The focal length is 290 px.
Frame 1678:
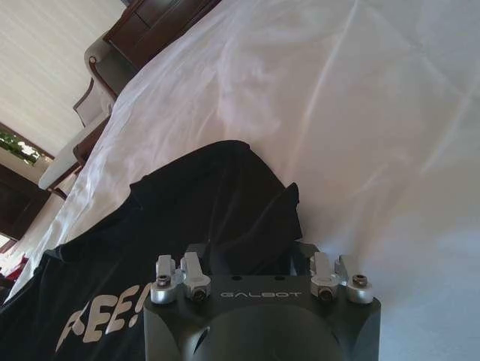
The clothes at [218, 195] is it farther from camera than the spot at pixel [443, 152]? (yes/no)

Yes.

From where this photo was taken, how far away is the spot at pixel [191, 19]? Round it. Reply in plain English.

By my estimate, the spot at pixel [191, 19] is 252 cm from the camera.

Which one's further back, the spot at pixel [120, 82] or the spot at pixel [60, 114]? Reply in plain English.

Seen from the camera, of the spot at pixel [120, 82] and the spot at pixel [60, 114] the further one is the spot at pixel [60, 114].

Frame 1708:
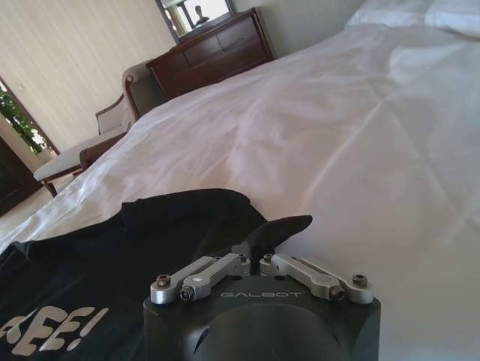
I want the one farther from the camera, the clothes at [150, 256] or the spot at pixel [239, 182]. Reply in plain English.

Out of the clothes at [150, 256] and the spot at pixel [239, 182], the one further from the camera is the spot at pixel [239, 182].

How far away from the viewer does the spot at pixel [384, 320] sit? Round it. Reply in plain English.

The camera sees the spot at pixel [384, 320] at a depth of 18 cm.

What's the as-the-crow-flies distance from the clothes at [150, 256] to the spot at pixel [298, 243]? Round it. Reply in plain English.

The clothes at [150, 256] and the spot at pixel [298, 243] are 19 cm apart.

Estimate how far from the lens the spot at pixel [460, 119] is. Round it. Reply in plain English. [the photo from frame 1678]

The image puts the spot at pixel [460, 119] at a depth of 21 cm.

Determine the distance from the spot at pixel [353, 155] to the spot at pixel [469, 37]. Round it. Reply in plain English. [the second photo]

From the spot at pixel [353, 155] to the spot at pixel [469, 37] it is 39 cm.

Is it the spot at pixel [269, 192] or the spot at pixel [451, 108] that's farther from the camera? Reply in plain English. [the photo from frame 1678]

In terms of distance to the camera, between the spot at pixel [269, 192] and the spot at pixel [451, 108] the larger belongs to the spot at pixel [269, 192].

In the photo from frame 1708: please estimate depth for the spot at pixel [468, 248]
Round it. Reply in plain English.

The estimated depth of the spot at pixel [468, 248] from the camera is 20 cm.

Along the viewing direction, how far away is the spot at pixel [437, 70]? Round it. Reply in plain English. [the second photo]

Along the camera's viewing axis, the spot at pixel [437, 70] is 40 cm out.

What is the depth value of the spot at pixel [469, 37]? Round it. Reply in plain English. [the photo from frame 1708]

The range from the camera to the spot at pixel [469, 37] is 52 cm.

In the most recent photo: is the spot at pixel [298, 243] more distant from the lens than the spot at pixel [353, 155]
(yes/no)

No.

